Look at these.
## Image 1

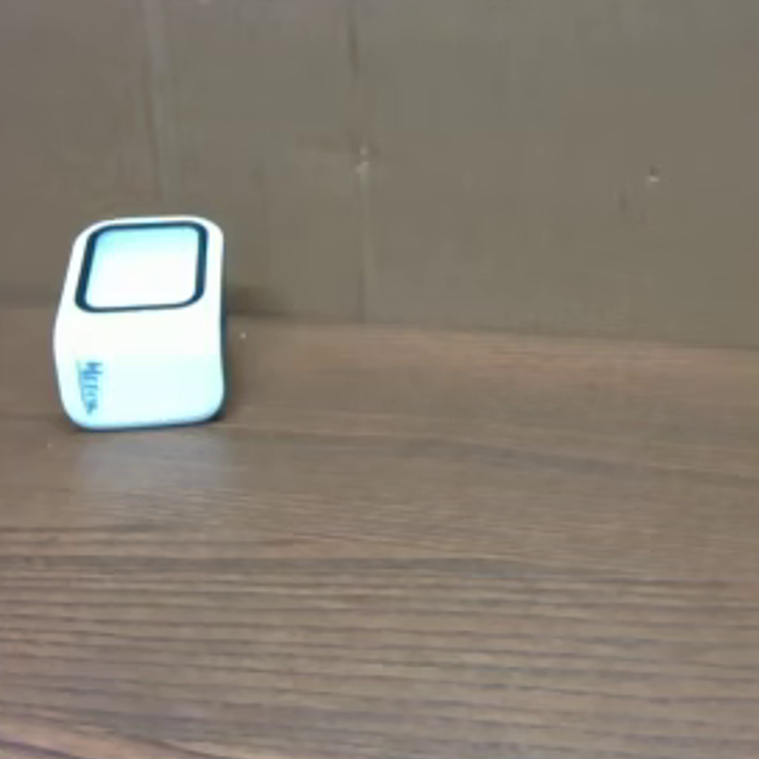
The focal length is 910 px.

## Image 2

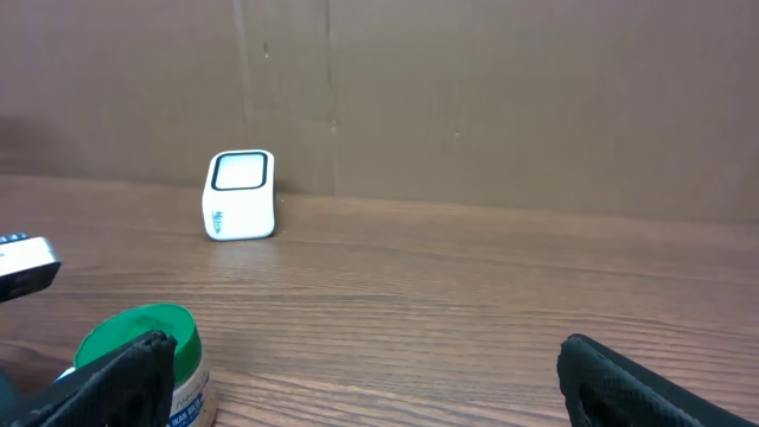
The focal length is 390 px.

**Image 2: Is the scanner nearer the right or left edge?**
Left

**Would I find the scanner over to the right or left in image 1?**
Left

